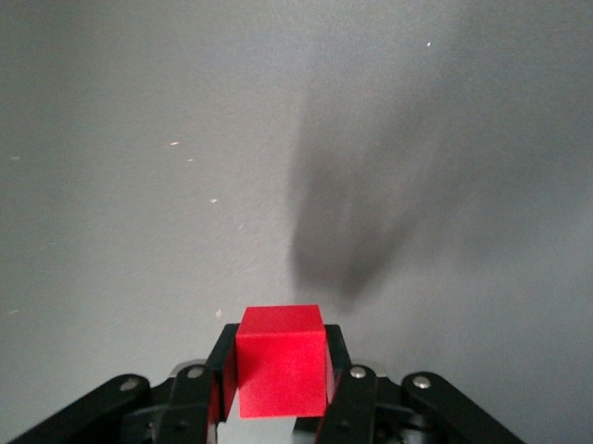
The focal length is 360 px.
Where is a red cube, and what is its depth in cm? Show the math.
Location: (281, 362)
Endpoints: (281, 306), (285, 416)
Size in pixels = sqrt((285 - 281)^2 + (416 - 306)^2) = 110 px
Physical size ≈ 4.5 cm
Distance from the camera = focal length * physical size / size in pixels = 360 * 4.5 / 110 = 14.7 cm
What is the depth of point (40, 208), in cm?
21.8
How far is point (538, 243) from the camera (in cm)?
16.7
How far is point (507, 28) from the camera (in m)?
0.147
